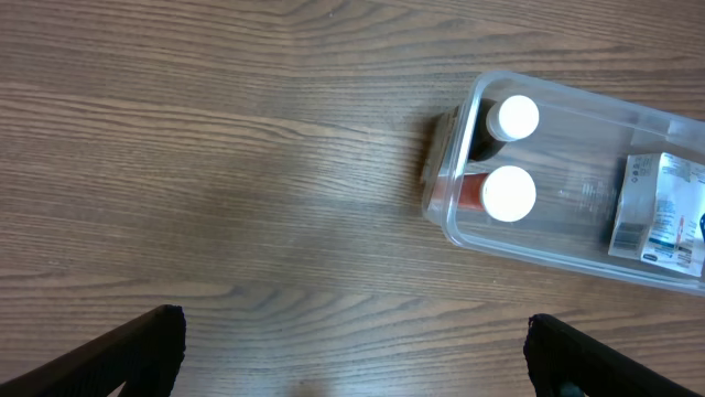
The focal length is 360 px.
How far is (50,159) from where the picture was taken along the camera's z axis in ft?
1.03

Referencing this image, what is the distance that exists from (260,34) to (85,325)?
1.020ft

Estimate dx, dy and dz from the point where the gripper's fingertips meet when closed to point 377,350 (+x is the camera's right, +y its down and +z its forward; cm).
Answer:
(2.4, 11.6, 26.1)

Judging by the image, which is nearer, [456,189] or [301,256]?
[456,189]

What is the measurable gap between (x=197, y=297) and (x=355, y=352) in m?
0.16

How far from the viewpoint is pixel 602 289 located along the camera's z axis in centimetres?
38.5

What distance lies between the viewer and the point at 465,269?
36.5 cm

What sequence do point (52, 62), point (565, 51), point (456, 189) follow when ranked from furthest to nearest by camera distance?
1. point (565, 51)
2. point (52, 62)
3. point (456, 189)

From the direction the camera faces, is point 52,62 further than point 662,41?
No

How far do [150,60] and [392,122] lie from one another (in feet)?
0.75

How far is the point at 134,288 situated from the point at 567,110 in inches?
17.97

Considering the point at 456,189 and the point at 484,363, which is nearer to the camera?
the point at 456,189

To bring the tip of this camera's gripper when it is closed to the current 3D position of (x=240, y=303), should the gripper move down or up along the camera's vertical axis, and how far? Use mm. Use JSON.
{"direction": "down", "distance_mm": 65}

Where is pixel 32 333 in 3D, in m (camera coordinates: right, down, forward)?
(-0.288, 0.120, 0.317)

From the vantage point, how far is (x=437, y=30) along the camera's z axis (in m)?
0.35

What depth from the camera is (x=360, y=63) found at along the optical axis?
0.34 m

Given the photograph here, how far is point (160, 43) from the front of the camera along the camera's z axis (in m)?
0.32

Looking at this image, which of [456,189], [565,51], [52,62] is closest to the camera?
[456,189]

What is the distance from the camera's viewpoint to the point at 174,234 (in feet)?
1.08

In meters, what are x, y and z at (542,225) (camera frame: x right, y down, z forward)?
(0.197, 0.027, 0.373)

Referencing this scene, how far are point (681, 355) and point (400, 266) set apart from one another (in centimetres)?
34.5

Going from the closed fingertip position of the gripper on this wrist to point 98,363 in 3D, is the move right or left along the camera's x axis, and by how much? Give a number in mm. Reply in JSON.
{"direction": "left", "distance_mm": 46}

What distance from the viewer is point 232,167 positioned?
0.33 meters

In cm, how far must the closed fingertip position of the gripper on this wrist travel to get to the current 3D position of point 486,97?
22.5

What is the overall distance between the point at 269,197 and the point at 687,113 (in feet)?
1.50

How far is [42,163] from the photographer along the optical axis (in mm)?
313

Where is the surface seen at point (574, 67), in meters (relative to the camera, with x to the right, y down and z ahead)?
(0.230, -0.138, 0.371)
